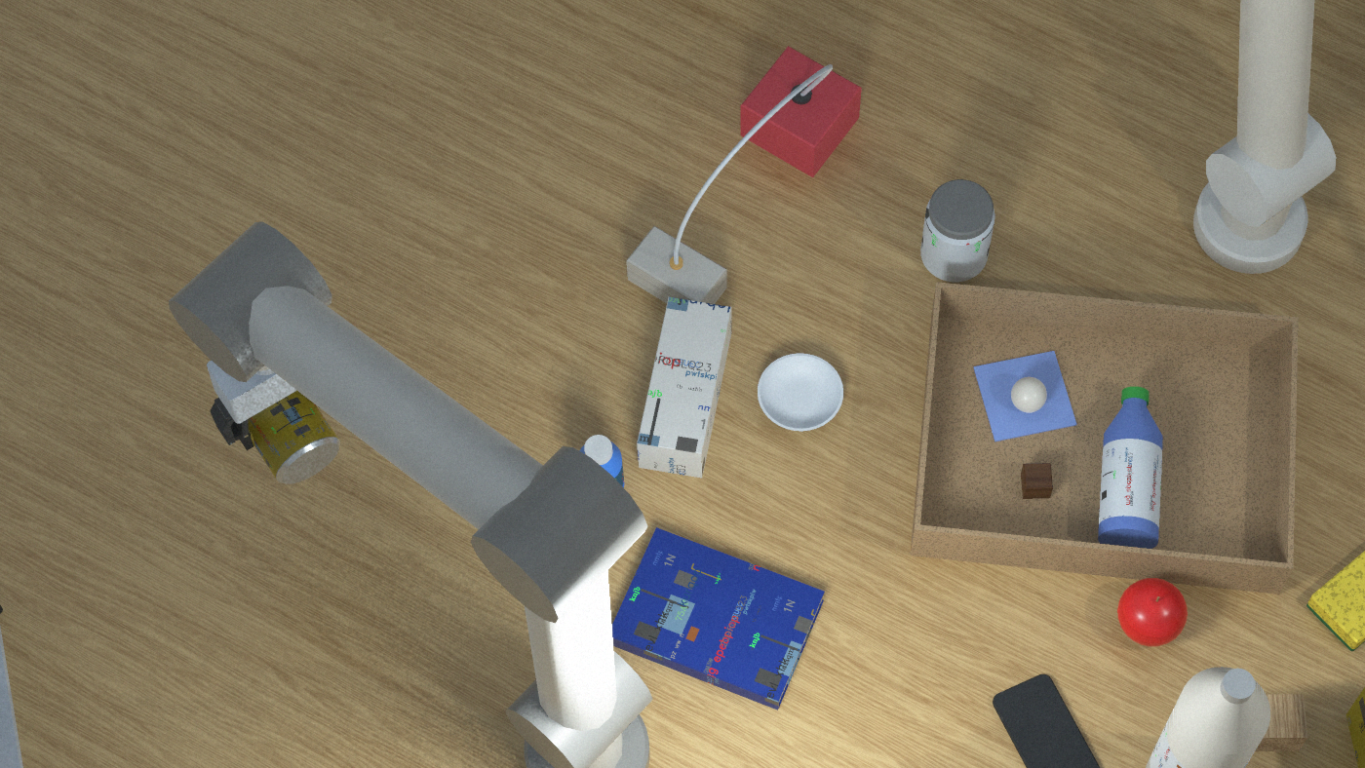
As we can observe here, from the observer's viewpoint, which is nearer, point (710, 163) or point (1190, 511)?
point (1190, 511)

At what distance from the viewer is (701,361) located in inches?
111.32

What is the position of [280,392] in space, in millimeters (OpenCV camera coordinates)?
(-387, 8, 2466)

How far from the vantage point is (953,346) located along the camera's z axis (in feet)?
9.518

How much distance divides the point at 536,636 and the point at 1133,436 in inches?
32.04

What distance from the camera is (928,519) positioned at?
281.0 centimetres

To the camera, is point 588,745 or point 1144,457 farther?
point 1144,457

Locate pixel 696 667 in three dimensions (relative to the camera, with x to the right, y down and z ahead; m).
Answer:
(0.015, 0.300, 2.715)

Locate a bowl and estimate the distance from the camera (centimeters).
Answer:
(799, 392), 287.9 centimeters

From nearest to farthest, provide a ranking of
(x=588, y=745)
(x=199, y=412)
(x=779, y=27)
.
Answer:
(x=588, y=745)
(x=199, y=412)
(x=779, y=27)

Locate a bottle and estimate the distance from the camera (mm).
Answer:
(1214, 722), 2434 mm

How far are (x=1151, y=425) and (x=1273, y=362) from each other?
194mm

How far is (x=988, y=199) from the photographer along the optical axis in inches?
112.46

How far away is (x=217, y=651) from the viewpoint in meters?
2.763

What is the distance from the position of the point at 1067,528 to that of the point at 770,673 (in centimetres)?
37.1

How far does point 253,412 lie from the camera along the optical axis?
2.468 meters

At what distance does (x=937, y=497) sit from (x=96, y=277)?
1.002 m

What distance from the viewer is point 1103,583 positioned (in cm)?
277.7

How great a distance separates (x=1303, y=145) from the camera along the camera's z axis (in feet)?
9.119
